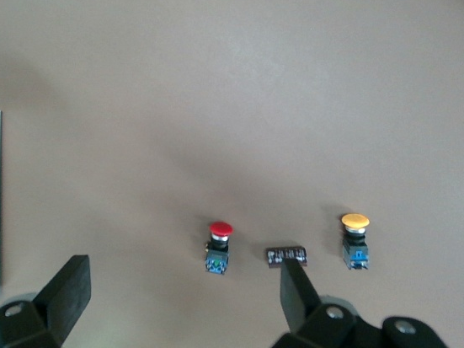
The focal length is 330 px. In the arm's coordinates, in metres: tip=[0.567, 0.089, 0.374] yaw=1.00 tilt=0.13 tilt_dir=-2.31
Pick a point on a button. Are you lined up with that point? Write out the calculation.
Button: pixel (219, 247)
Spot straight below the gripper: (230, 161)
Offset right in the picture ≈ -0.016 m
Offset up in the picture ≈ -0.135 m
Picture right, in the arm's axes = (cos(yaw), sin(yaw)) = (cos(1.00), sin(1.00)) = (0.540, 0.841)
Picture up, in the arm's axes = (-sin(yaw), cos(yaw)) = (-0.841, 0.540)
Move = offset right · picture right + offset up · picture up = -0.016 · (0.540, 0.841) + (-0.135) · (-0.841, 0.540) = (0.105, -0.086) m
Goal = tip + move = (0.567, 0.089) + (0.105, -0.086) = (0.672, 0.003) m
Length of the move = √(0.105² + (-0.086)²) = 0.136 m
Lined up (within 0.02 m)? 0.136 ≥ 0.02, so no
